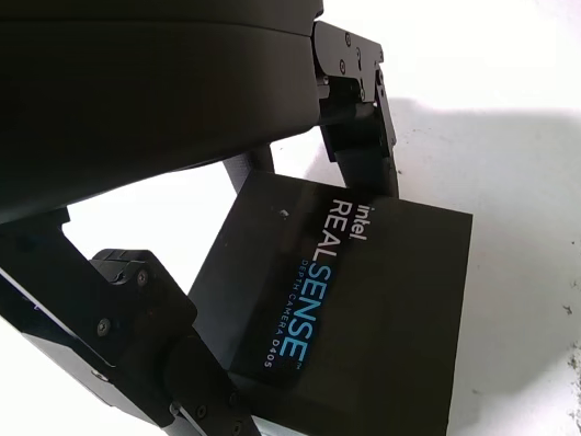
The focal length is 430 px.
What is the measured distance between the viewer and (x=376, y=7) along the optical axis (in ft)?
0.962

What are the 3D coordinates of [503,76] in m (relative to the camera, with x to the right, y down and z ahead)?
(0.136, -0.091, 0.275)

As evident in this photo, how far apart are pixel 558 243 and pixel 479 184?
0.049 meters

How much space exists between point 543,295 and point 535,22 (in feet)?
0.636

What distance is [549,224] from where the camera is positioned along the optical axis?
0.232 meters

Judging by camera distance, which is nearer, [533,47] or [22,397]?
[22,397]

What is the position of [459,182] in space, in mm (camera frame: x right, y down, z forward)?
(94, -20, 242)

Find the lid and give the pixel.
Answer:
(364,312)

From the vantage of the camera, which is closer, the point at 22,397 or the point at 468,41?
the point at 22,397

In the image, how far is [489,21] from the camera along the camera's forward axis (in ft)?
0.977

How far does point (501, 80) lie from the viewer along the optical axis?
273 mm

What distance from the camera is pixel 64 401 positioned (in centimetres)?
18.0

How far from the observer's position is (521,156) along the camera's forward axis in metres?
0.247

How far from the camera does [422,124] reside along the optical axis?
259mm

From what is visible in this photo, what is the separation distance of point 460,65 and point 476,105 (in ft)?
0.114

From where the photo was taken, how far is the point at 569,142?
0.249m
